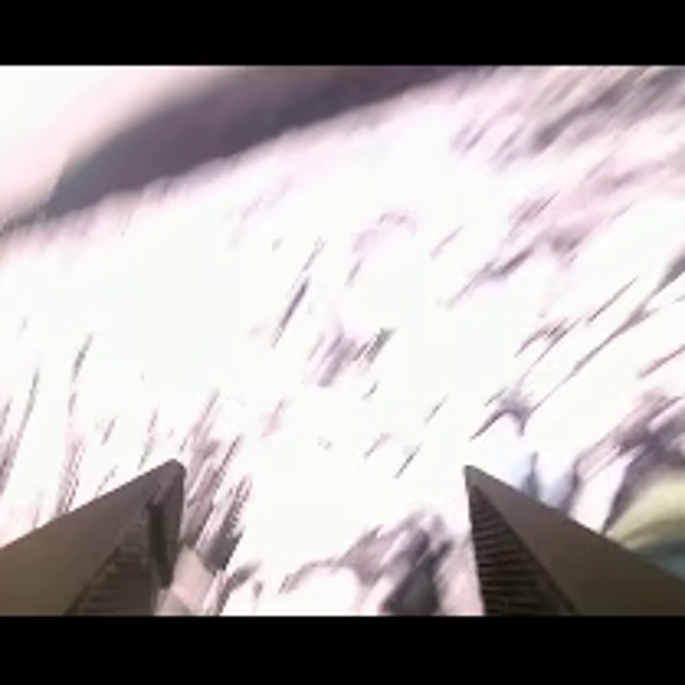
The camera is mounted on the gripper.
depth of the spot at x=103, y=335	56.0 centimeters
the spot at x=329, y=401 z-depth	51.9 centimeters
estimated 3D distance, the spot at x=391, y=286 to the spot at x=145, y=398	19.5 centimeters
the spot at x=460, y=237 camera depth	53.9 centimeters
